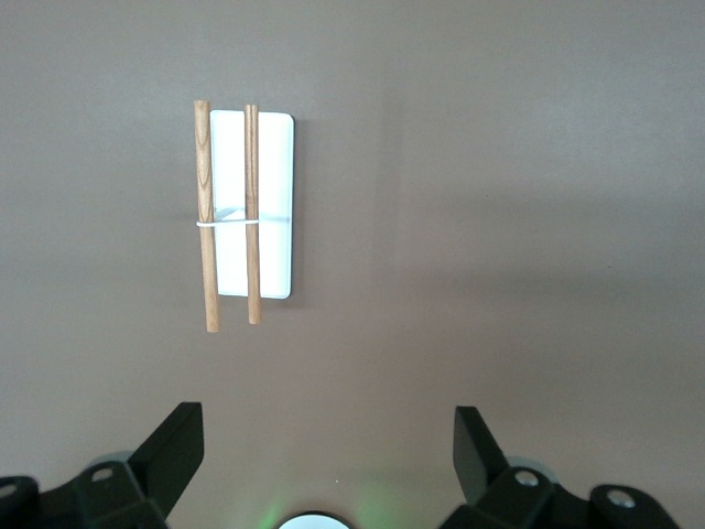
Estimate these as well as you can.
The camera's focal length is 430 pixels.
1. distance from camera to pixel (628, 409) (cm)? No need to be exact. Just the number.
62
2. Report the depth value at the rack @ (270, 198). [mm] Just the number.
552
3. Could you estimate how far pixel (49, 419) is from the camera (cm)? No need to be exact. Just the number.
66
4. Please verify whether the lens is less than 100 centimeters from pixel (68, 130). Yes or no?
yes
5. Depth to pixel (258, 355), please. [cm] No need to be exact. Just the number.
62
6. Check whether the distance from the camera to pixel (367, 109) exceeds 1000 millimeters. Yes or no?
no
